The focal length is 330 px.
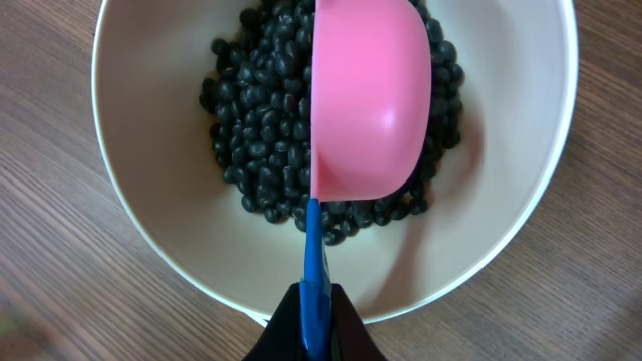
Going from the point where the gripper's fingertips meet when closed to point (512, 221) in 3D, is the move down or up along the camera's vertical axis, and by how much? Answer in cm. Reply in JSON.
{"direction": "up", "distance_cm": 2.2}

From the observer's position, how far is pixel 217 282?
131 millimetres

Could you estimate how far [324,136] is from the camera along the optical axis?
10.0cm

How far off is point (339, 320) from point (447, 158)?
0.11 metres

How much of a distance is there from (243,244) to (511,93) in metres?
0.13

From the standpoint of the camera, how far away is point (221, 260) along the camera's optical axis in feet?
0.47

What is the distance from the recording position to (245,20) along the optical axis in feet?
0.55

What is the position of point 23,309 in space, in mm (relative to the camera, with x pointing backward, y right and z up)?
(-302, -275, -121)

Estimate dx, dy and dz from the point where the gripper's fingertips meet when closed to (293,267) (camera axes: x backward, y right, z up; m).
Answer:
(-0.056, -0.011, -0.006)

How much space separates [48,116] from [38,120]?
0.038ft

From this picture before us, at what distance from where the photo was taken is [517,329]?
0.20 m

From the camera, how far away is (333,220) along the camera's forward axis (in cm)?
16.4

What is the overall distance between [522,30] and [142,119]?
0.15 meters

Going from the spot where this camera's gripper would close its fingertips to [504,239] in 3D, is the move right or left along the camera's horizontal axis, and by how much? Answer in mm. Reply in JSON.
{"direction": "right", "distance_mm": 57}

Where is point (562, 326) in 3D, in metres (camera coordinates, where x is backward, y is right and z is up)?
(-0.194, 0.148, -0.088)

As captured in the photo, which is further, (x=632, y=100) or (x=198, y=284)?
(x=632, y=100)

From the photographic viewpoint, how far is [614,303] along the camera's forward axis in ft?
0.61

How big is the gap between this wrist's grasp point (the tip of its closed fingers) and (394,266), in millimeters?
50

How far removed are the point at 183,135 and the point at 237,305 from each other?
89 millimetres

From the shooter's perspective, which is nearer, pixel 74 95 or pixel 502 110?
pixel 502 110

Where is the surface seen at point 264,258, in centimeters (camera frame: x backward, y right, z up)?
(-15.3, -2.5, -3.7)

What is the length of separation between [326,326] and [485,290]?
0.567 feet

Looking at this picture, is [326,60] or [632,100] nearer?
[326,60]

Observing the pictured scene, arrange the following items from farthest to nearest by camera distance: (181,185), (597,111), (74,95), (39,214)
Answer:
(39,214), (74,95), (597,111), (181,185)

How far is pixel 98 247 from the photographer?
0.27 m

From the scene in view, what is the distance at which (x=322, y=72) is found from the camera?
3.84 inches

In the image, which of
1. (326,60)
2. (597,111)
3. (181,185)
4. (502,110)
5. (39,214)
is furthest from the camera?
(39,214)
